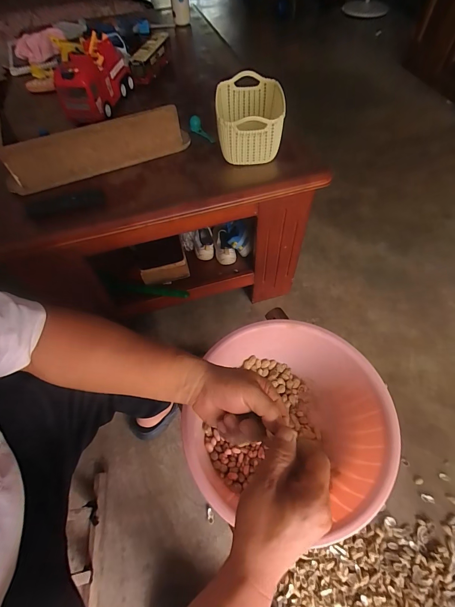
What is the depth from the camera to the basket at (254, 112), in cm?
66.9
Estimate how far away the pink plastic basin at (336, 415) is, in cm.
48.2
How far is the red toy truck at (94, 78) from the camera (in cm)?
79.9
